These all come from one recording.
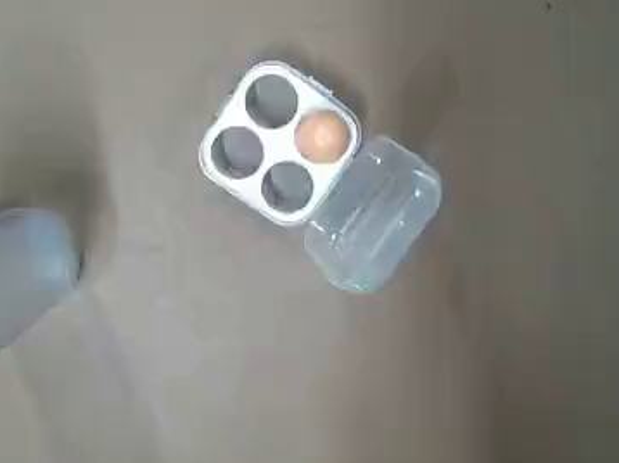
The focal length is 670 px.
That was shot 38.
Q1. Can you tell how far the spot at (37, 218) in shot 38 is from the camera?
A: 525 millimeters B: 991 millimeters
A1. A: 525 millimeters

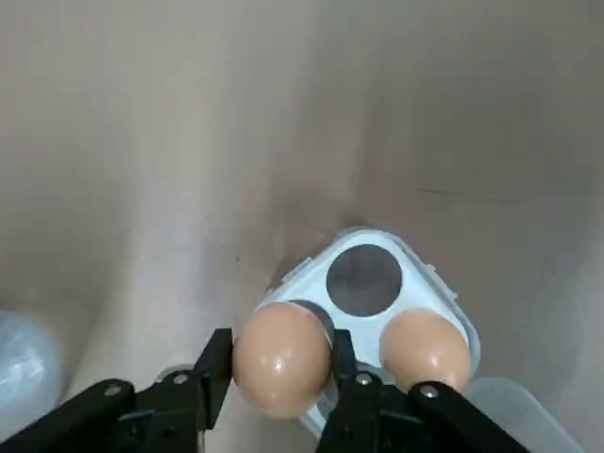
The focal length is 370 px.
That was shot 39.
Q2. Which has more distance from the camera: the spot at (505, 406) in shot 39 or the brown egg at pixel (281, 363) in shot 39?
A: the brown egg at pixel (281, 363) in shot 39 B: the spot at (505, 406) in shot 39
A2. B: the spot at (505, 406) in shot 39

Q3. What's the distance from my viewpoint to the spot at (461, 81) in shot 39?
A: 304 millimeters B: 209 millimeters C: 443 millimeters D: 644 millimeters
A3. B: 209 millimeters

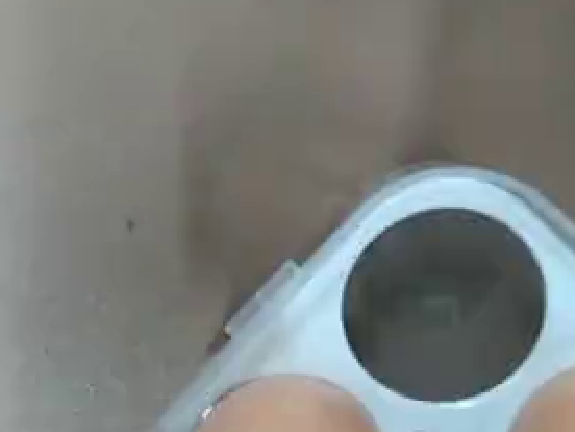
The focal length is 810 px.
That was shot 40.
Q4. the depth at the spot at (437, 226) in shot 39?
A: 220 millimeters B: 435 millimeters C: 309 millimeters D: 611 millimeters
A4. A: 220 millimeters

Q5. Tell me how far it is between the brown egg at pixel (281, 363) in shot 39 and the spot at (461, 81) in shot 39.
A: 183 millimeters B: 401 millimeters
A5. A: 183 millimeters

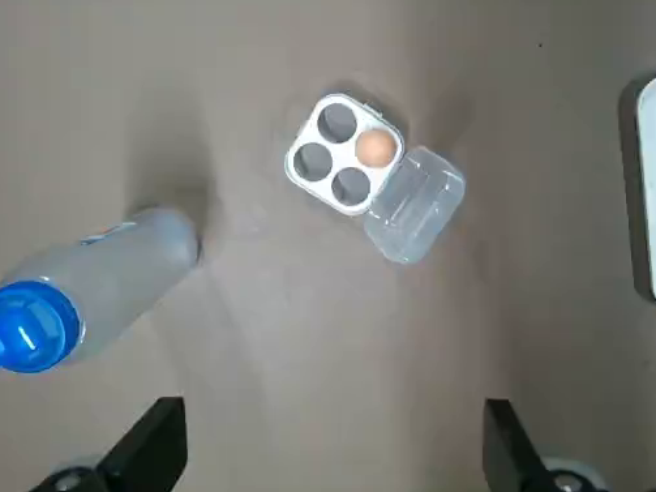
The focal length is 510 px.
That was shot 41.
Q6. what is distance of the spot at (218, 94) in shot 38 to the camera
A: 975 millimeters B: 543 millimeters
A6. B: 543 millimeters

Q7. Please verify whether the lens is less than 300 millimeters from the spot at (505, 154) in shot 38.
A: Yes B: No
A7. B: No

